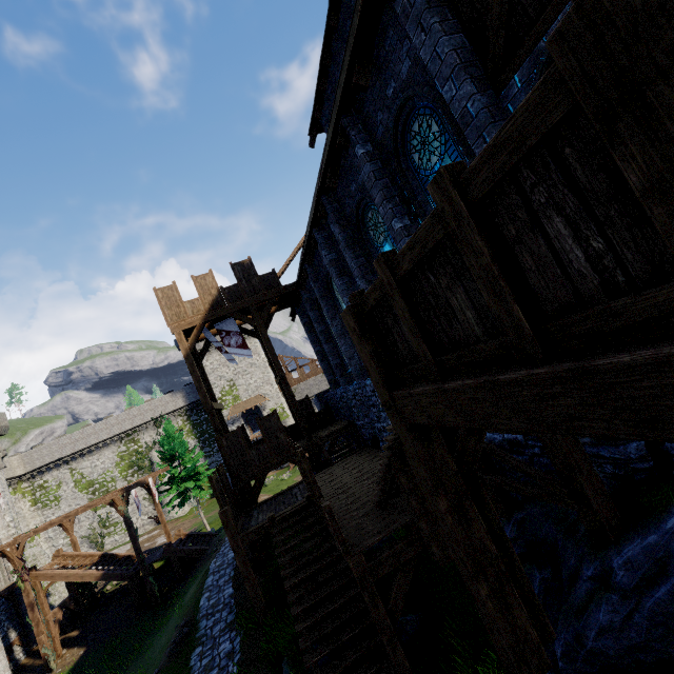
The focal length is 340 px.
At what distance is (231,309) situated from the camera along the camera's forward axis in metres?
17.4

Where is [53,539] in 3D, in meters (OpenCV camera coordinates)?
(-36.61, 26.15, 43.47)

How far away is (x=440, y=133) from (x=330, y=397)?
17.1 m

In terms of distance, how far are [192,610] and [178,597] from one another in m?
8.17

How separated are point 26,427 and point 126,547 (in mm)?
61830

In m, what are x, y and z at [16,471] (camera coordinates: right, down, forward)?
(-41.33, 17.31, 43.44)

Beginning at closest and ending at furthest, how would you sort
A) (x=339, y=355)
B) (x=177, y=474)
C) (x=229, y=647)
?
(x=229, y=647), (x=339, y=355), (x=177, y=474)

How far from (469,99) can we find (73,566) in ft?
110

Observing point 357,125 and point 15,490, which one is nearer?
point 357,125

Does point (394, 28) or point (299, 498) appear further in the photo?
point (299, 498)

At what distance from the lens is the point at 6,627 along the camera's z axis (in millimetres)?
22078

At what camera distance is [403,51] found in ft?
19.4

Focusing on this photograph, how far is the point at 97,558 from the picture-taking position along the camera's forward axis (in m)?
24.8

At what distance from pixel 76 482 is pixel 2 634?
1073 inches

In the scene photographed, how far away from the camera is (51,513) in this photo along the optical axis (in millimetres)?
44031

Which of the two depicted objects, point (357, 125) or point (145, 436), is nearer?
point (357, 125)

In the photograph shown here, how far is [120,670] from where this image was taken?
1622cm

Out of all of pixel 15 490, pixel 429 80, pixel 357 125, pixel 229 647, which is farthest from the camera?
pixel 15 490

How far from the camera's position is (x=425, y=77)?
225 inches

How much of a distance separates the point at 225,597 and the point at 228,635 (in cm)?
212

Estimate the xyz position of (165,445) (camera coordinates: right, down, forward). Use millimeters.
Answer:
(-15147, 9648, 29828)

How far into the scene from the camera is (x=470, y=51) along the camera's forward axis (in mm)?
4730

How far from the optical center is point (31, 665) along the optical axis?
835 inches
